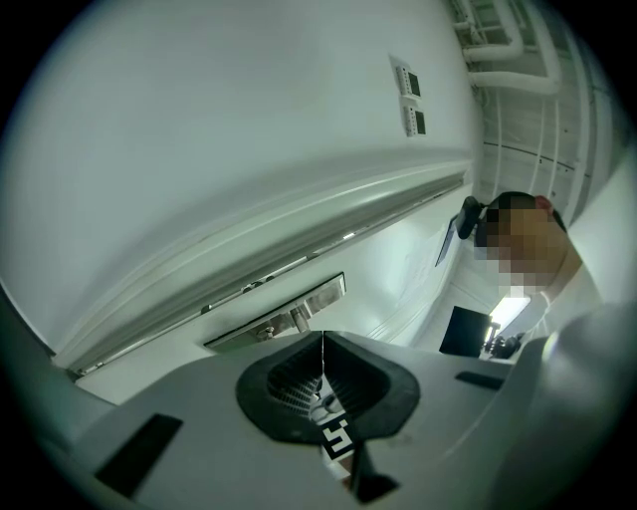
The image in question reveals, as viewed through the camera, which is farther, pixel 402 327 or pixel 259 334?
pixel 402 327

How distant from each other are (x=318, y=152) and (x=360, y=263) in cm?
24.7

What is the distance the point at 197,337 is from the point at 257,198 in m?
0.290

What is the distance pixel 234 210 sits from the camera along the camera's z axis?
0.666 ft

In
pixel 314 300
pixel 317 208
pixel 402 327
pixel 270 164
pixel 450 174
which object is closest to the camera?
pixel 270 164

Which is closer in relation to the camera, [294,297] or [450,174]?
[294,297]

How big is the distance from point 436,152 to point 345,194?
0.383 meters

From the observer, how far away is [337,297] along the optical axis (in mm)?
356

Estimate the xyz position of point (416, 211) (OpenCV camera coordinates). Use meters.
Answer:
(0.270, -0.127, 0.370)

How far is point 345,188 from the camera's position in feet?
0.855

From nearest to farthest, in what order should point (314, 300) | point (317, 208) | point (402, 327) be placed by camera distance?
point (317, 208)
point (314, 300)
point (402, 327)

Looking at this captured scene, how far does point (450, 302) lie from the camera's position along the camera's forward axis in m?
1.061

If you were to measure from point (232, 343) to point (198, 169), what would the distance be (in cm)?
31.9

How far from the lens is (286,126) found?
0.183m

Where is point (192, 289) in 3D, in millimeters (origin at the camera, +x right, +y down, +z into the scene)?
(-222, 57, 213)

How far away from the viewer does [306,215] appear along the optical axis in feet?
0.826

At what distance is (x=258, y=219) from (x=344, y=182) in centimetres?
16.5

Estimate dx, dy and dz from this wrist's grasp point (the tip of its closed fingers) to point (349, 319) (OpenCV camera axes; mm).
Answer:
(85, 142, 335)

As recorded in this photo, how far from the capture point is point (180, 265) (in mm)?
190

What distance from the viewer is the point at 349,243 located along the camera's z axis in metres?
0.299

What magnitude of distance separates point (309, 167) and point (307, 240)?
126 mm

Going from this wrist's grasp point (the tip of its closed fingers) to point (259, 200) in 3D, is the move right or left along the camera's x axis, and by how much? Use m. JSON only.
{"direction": "left", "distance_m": 0.101}

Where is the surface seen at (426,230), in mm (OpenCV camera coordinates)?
(359, -89, 442)

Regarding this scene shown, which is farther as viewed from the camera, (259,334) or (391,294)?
(391,294)

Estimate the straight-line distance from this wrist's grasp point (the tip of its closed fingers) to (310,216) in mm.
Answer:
193

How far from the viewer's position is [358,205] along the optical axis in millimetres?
288

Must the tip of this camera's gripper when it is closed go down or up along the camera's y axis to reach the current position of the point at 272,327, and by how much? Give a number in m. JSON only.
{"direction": "down", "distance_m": 0.094}
